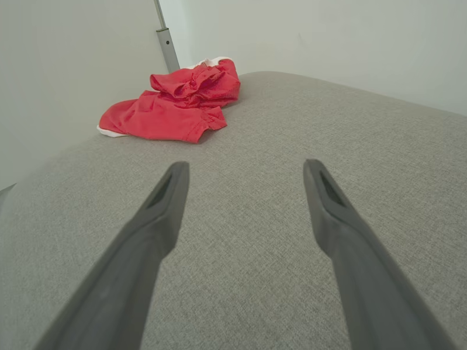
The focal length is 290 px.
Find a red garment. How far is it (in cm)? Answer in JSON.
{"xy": [174, 114], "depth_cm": 35.5}
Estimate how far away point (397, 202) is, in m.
0.211
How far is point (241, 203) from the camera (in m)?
0.241
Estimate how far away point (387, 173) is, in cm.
23.9
